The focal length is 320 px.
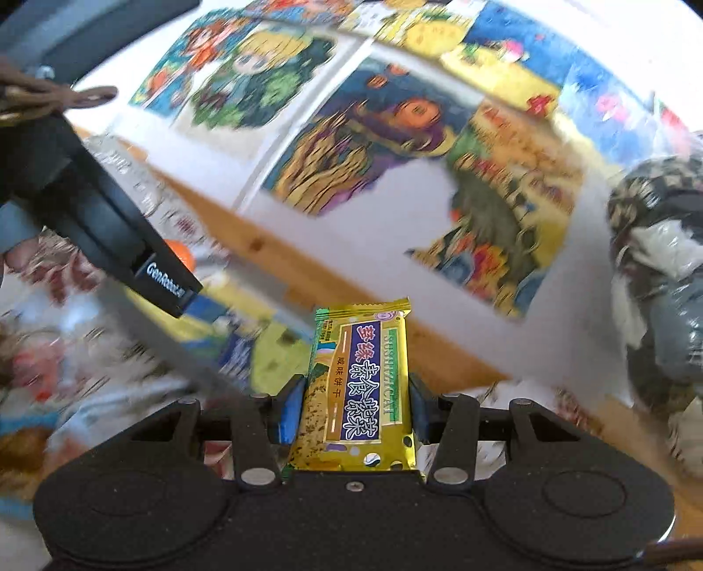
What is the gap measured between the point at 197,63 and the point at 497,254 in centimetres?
82.5

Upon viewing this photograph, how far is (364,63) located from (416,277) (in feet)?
1.518

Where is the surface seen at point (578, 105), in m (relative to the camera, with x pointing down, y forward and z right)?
(-0.430, 0.495, 0.487)

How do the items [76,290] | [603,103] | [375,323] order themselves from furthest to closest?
[603,103] → [76,290] → [375,323]

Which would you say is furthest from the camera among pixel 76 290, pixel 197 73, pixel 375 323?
pixel 197 73

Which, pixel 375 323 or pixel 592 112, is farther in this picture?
pixel 592 112

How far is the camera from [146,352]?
0.902 feet

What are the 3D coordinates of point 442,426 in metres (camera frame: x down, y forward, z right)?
(0.039, 0.094, 0.027)

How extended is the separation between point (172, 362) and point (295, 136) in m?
0.482

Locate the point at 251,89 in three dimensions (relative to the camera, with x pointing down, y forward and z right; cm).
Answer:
(-45.8, 57.2, -22.4)

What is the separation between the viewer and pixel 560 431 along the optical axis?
6.8 centimetres

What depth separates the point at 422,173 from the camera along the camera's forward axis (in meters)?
0.542

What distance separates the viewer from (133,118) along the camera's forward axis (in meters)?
0.608

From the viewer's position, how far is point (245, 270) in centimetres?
50.3

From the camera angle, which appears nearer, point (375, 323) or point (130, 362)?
point (375, 323)

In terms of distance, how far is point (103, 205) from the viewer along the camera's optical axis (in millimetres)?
66

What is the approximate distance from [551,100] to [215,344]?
74.1cm

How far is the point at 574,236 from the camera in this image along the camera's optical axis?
1.678 ft

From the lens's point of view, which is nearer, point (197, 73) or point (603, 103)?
point (603, 103)

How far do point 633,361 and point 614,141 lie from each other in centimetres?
50.8

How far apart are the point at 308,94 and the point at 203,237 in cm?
36.5

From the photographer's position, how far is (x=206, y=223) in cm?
50.6

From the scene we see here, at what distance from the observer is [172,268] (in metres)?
0.099
